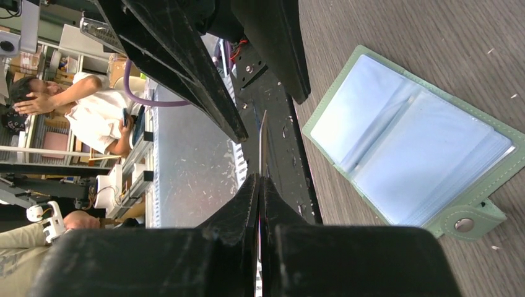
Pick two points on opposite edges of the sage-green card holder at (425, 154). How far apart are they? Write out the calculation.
True size ~ 15.9 cm
Edges: (319, 103), (488, 196)
Size in the image = sqrt((488 - 319)**2 + (196 - 103)**2) = 193 px
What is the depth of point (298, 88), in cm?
15.0
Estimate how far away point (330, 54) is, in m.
0.286
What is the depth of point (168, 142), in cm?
64.6
